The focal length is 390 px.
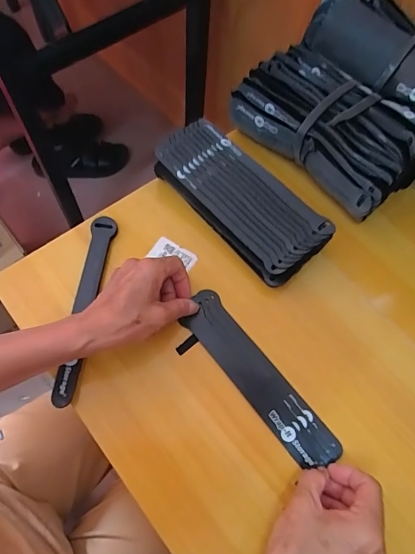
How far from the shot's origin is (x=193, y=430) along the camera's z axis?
14.55 inches

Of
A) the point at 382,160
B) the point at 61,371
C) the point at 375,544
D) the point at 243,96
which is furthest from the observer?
the point at 243,96

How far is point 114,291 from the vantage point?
34.0 cm

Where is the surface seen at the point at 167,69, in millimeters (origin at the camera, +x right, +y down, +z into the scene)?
(-120, -613, 1147)

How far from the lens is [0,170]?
106.2 cm

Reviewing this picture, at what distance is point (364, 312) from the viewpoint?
41.5 centimetres

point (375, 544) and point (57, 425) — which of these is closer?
point (375, 544)

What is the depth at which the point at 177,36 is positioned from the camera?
104.4 cm

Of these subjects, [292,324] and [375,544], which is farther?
[292,324]

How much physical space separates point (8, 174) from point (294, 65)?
2.931 feet

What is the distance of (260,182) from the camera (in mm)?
427

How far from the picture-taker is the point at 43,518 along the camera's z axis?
0.39 metres

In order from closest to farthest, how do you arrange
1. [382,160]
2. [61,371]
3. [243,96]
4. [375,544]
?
[375,544] < [61,371] < [382,160] < [243,96]

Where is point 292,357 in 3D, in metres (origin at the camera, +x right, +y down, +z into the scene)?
(0.085, 0.081, 0.390)

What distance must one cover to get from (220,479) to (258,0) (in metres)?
0.77

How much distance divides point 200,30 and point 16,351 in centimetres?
69.1

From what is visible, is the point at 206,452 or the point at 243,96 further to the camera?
the point at 243,96

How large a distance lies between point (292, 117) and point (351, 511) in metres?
0.38

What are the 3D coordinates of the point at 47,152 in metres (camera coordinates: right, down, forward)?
(-0.438, -0.341, 1.059)

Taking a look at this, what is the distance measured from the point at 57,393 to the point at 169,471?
0.12 metres

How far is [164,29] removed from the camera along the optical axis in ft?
3.32

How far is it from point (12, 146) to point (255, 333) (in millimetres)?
1091

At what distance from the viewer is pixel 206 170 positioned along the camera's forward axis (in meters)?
0.43
